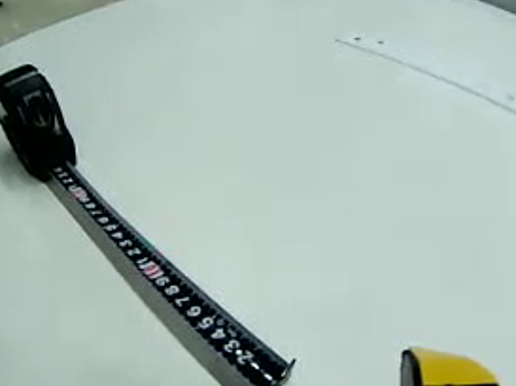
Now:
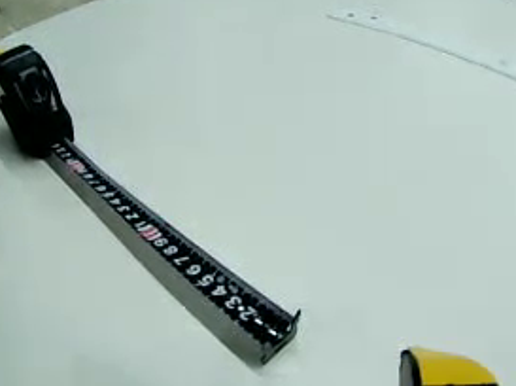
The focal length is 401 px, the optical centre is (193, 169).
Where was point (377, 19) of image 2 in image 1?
[382, 44]
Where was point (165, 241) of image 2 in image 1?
[166, 280]
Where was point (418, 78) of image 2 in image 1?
[422, 111]
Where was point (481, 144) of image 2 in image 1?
[480, 184]
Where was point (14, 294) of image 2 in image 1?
[16, 323]
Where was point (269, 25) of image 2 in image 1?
[274, 47]
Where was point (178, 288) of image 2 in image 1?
[178, 329]
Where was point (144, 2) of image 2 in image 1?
[147, 13]
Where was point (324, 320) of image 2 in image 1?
[317, 361]
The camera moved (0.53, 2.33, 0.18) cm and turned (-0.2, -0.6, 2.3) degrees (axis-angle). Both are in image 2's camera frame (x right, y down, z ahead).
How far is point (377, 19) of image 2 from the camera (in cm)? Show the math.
Same point in image 1: (382, 44)
Lens distortion: too large to triangulate
Depth ≈ 49.4 cm
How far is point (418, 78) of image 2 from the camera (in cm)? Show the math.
Same point in image 1: (422, 111)
Lens distortion: too large to triangulate
Depth ≈ 36.3 cm
